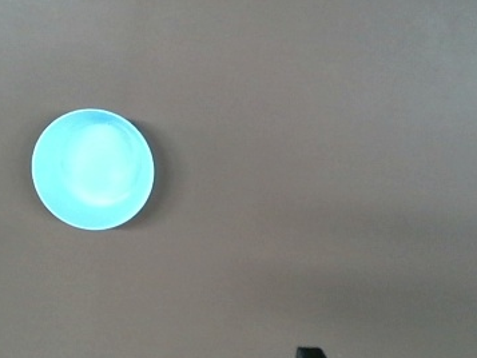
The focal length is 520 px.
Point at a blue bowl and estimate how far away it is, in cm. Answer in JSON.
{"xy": [95, 168], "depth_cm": 54.0}
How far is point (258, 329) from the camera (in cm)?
56.8
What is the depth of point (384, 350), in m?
0.565
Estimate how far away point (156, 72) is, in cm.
52.6
